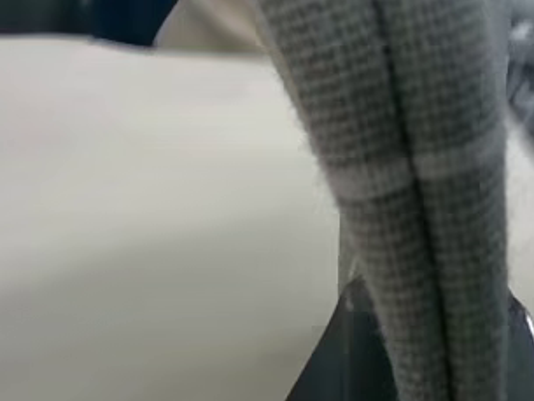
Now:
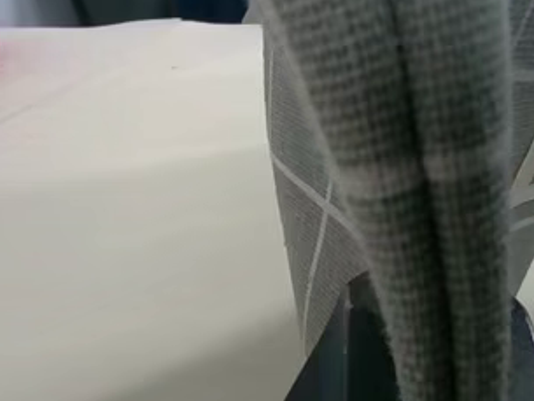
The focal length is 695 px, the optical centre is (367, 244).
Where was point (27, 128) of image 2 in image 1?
out of view
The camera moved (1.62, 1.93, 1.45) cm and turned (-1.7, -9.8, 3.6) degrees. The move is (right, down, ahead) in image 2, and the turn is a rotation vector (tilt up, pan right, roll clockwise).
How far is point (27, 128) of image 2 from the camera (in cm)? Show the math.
In image 1: out of view, so can't triangulate
Depth ≈ 43.1 cm
